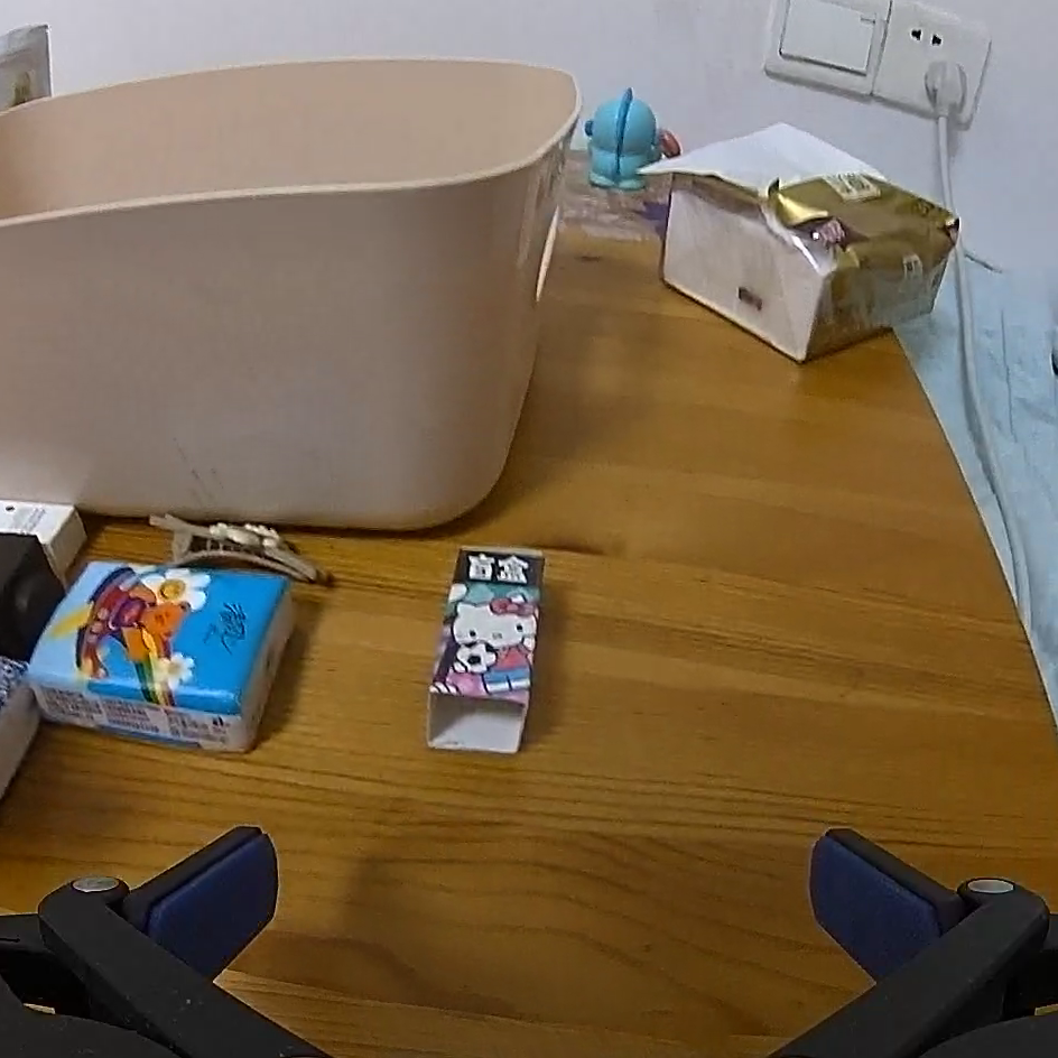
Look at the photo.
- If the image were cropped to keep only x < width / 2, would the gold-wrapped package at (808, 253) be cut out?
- Yes
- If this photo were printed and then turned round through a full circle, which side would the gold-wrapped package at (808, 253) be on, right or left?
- Right
